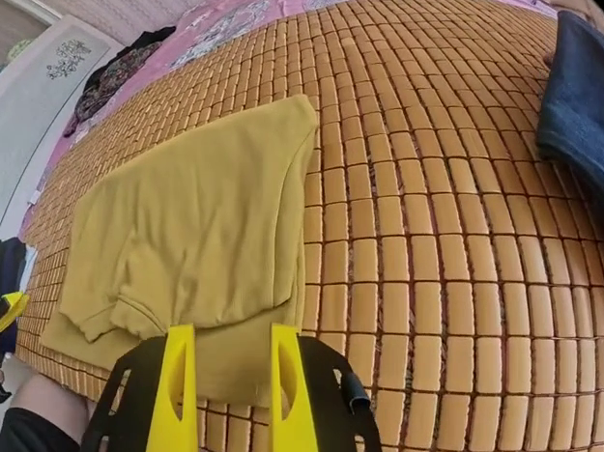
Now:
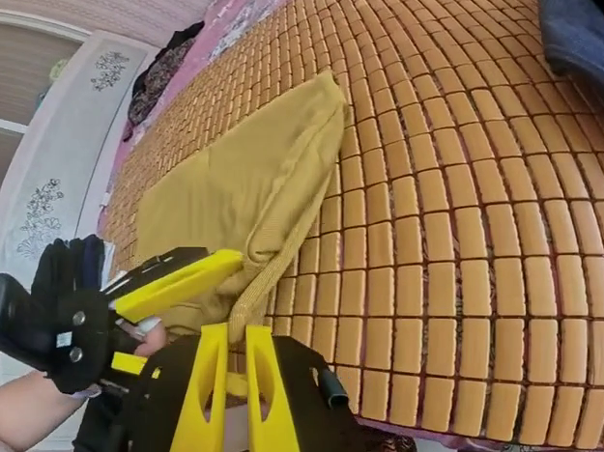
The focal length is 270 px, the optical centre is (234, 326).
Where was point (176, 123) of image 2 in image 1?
[123, 128]
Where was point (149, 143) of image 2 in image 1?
[90, 144]
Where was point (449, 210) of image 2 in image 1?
[410, 281]
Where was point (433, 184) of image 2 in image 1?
[396, 252]
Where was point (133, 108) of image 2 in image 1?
[82, 103]
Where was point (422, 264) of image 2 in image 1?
[376, 334]
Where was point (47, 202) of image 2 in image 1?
out of view
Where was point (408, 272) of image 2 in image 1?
[360, 341]
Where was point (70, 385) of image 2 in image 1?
moved
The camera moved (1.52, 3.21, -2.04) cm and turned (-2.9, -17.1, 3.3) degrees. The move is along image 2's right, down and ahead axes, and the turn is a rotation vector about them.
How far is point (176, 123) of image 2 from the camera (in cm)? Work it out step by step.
Match in image 1: (123, 128)
Lens distortion: too large to triangulate
Estimated depth ≈ 56.2 cm
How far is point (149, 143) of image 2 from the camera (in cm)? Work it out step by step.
Match in image 1: (90, 144)
Lens distortion: too large to triangulate
Estimated depth ≈ 72.6 cm
